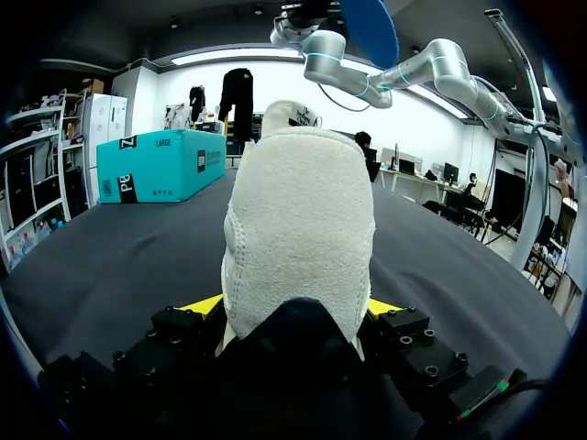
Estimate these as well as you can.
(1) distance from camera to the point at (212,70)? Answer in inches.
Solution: About 93.3 in
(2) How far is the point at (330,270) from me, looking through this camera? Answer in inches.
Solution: About 2.5 in
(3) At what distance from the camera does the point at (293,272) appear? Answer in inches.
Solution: About 2.5 in
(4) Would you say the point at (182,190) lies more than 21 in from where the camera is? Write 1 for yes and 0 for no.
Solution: 0
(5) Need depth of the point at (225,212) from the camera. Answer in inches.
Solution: About 12.9 in
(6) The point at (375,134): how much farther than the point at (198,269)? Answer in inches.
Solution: About 111.3 in
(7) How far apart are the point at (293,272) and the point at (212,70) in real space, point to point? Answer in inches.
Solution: About 151.0 in
